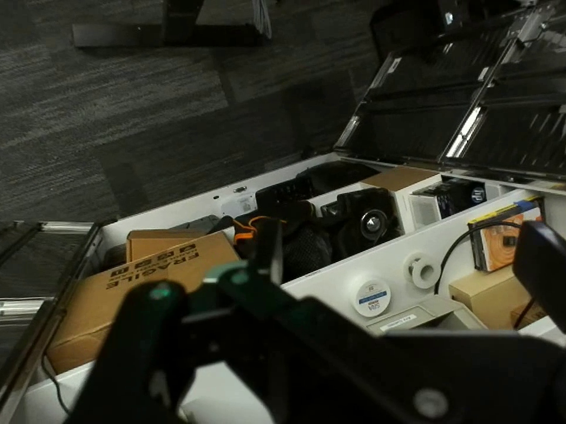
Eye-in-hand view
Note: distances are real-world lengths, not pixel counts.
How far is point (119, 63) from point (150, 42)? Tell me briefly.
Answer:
I get 14 centimeters.
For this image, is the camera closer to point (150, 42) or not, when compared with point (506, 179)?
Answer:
No
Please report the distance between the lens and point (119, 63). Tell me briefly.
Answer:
About 169 centimeters.
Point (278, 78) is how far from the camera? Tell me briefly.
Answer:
Around 181 centimeters.
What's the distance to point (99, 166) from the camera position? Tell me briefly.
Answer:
It's roughly 172 centimeters from the lens.
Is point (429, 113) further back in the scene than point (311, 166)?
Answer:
No
